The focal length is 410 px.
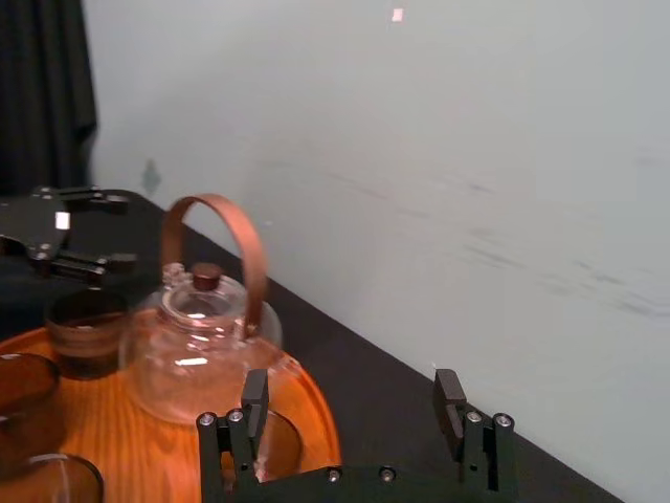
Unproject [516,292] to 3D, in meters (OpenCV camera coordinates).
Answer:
(0.179, 0.035, 0.410)

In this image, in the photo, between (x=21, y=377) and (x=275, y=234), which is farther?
(x=275, y=234)

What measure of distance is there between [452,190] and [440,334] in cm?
16.4

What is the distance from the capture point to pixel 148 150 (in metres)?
0.808

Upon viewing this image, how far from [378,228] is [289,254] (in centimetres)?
16.3

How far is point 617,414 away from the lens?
0.373 meters

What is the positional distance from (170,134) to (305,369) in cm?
53.1

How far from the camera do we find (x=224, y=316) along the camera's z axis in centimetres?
34.3

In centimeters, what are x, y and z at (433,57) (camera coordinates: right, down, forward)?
(9.8, -20.4, 41.7)

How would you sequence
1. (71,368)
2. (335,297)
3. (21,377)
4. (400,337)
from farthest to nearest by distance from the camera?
(335,297) > (400,337) > (71,368) > (21,377)

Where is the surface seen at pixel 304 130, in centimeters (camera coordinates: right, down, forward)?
(-4.4, -16.9, 54.7)

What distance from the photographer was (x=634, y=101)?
32.2cm

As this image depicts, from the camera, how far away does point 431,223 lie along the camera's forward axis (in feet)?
1.491

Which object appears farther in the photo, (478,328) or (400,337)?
(400,337)

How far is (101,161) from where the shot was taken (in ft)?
3.120

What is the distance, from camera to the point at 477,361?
1.473 feet

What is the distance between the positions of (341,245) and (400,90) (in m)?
0.201

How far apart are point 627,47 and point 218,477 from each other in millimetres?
401

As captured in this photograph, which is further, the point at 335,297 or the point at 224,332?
the point at 335,297

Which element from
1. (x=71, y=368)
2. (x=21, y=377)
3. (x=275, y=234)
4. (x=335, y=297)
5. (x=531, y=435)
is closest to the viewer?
(x=21, y=377)

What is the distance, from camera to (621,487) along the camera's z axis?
38.1 centimetres

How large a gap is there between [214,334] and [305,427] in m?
0.122

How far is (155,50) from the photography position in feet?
2.386
